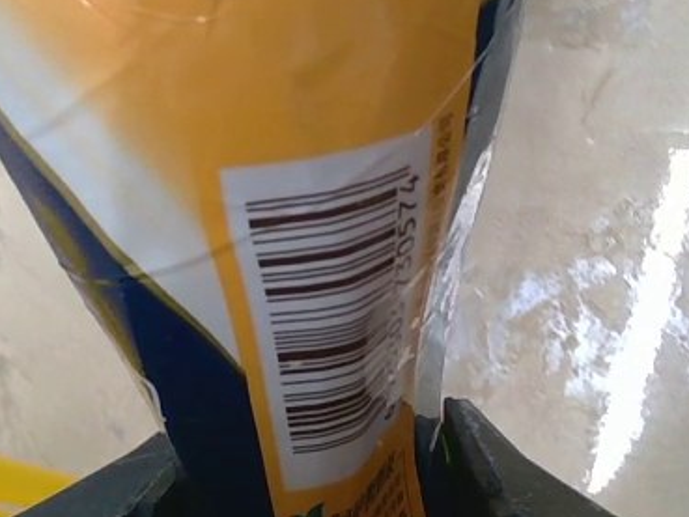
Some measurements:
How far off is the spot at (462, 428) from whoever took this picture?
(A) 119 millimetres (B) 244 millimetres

A

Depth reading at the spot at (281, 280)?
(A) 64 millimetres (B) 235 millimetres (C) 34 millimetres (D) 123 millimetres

A

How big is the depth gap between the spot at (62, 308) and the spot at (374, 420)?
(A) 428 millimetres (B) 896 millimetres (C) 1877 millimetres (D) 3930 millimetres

A

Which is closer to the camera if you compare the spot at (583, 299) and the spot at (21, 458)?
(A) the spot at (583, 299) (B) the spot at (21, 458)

A

